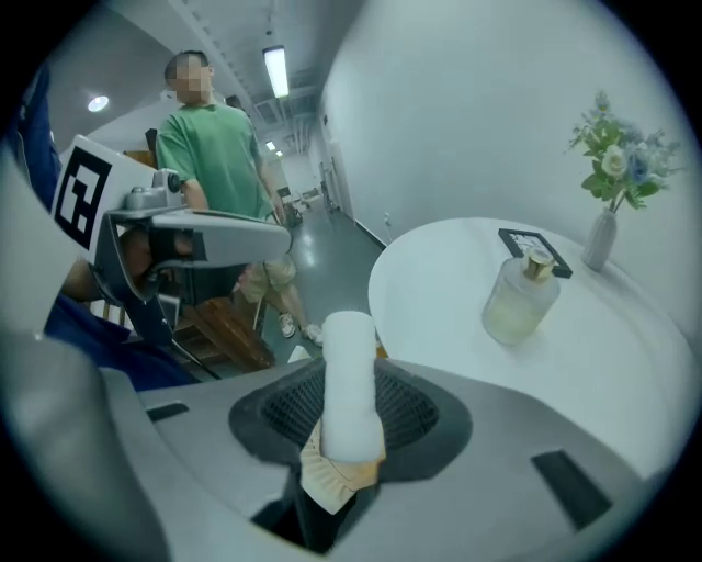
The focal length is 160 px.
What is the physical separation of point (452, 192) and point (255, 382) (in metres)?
0.89

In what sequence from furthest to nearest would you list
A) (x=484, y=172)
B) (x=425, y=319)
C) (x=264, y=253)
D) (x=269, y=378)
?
1. (x=484, y=172)
2. (x=425, y=319)
3. (x=264, y=253)
4. (x=269, y=378)

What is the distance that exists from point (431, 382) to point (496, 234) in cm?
41.6

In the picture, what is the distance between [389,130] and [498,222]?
3.148 feet

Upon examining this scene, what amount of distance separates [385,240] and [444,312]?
1.52 metres

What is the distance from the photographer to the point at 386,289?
255mm

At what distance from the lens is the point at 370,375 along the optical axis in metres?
0.10

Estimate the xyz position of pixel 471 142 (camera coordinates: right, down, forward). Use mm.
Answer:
(445, -509, 435)

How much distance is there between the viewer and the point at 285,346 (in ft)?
3.39

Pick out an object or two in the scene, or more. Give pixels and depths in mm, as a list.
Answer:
- small white cylinder (349,378): 92 mm

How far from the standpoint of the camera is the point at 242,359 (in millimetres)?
730

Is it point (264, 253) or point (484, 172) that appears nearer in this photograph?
point (264, 253)

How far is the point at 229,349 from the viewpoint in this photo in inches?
26.47

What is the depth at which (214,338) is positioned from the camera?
0.61 meters

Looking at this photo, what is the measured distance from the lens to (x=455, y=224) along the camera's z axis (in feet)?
1.25

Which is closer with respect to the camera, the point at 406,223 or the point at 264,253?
the point at 264,253

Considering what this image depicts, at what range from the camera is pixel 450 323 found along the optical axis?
0.18 meters

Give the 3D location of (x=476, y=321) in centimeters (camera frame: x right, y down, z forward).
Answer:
(15.4, 5.4, 17.4)
